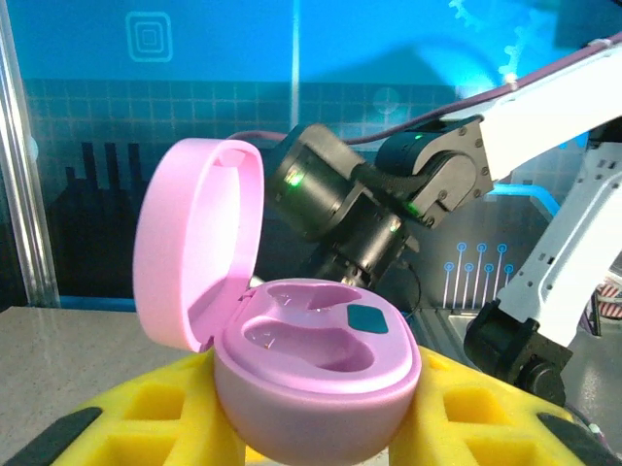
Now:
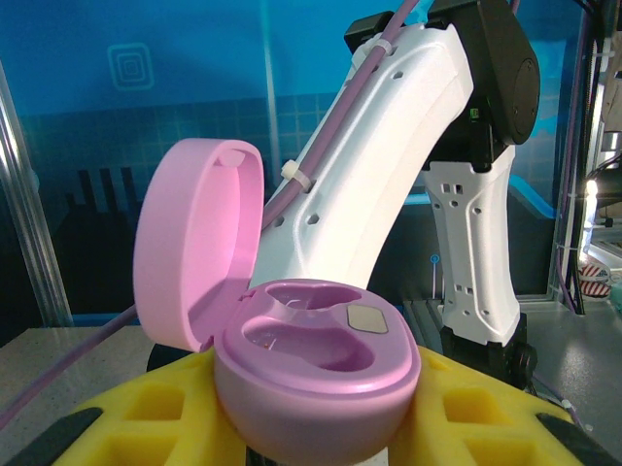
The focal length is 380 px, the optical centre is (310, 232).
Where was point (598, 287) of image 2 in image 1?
[615, 309]
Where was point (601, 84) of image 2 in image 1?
out of view
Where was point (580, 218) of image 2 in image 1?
hidden
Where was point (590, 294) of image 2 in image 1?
[607, 316]
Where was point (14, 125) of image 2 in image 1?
[16, 87]
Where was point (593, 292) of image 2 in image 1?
[610, 314]
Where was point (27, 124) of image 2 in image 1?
[31, 88]
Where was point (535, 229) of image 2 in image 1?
hidden
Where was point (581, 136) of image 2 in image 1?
hidden
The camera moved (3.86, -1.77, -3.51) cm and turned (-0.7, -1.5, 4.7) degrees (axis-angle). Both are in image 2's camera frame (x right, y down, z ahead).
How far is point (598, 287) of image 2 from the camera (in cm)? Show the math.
Same point in image 1: (615, 309)
Lens distortion: small
Without the rotation = (615, 309) rotated by (0.7, 1.5, -4.7) degrees = (636, 280)
Shift in x = 636 - 598 = 38 px
Pixels from centre = 636 - 310 = 326 px
Depth = (focal length * move right - pixels from centre * move ahead) / shift = (380 * 3.86 - 326 * (-3.51)) / 38 = (1466.8 - (-1144.26)) / 38 = 2611.06 / 38 = 68.7 cm
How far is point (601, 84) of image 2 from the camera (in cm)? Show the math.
Same point in image 1: out of view, so can't triangulate
Depth by eye ≈ 59.4 cm
